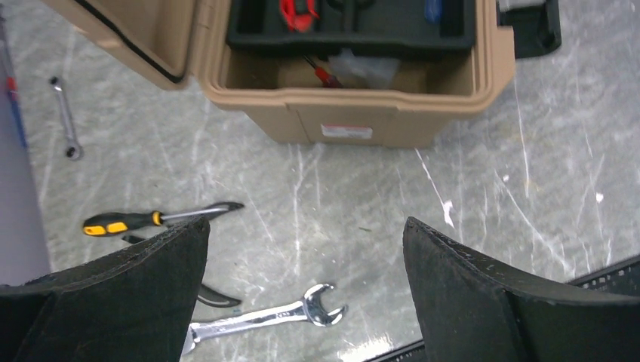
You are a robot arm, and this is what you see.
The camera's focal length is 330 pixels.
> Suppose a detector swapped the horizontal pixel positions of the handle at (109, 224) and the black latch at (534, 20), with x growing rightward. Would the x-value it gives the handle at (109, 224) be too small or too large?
Too large.
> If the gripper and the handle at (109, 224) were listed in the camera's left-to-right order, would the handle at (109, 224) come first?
Yes.
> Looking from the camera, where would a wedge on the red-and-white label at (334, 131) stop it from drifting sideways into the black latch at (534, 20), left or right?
Right.
